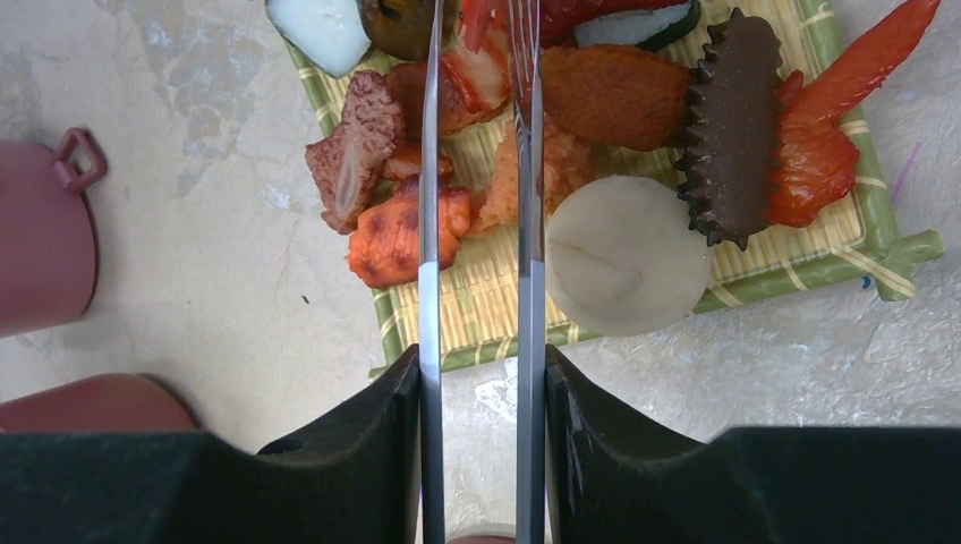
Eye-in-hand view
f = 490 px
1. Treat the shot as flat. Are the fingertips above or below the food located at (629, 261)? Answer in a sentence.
In the shot, the fingertips are below the food located at (629, 261).
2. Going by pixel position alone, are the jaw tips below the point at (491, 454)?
No.
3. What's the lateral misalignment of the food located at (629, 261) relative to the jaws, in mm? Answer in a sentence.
Lining my fingers up with the food located at (629, 261) takes a sideways move of 49 millimetres right.
